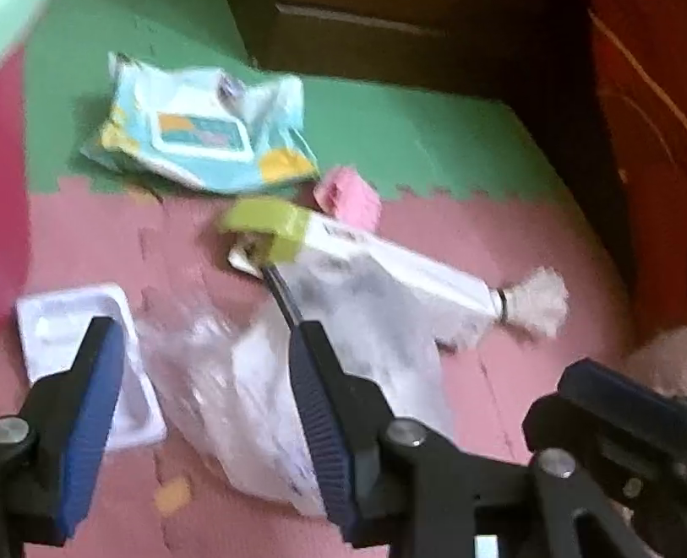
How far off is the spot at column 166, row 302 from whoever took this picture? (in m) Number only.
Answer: 0.366
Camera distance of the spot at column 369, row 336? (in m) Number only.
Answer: 0.329
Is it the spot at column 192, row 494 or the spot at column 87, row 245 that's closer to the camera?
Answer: spot at column 192, row 494
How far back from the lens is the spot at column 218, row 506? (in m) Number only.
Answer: 0.299
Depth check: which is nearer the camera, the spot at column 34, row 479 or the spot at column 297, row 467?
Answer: spot at column 34, row 479
